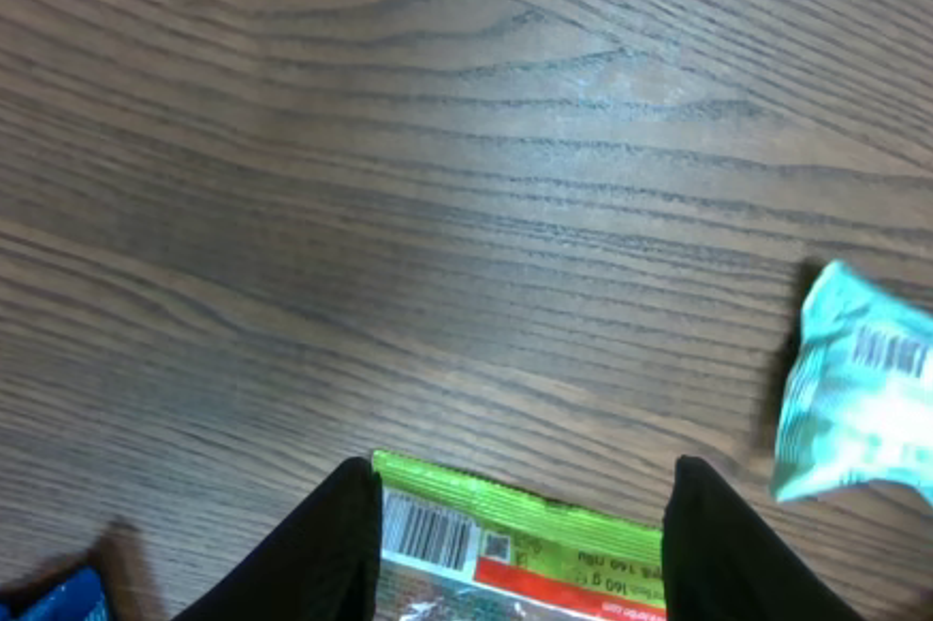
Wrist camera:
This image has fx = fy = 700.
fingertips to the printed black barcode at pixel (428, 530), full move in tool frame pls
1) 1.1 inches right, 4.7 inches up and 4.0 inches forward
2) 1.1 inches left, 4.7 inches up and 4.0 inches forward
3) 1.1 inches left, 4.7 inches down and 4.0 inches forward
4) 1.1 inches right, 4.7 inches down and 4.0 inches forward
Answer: 3)
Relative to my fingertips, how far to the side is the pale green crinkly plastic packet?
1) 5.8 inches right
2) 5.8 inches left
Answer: 1)
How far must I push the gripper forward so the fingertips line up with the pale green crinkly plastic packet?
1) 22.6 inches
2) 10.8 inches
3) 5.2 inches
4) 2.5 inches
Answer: 3)
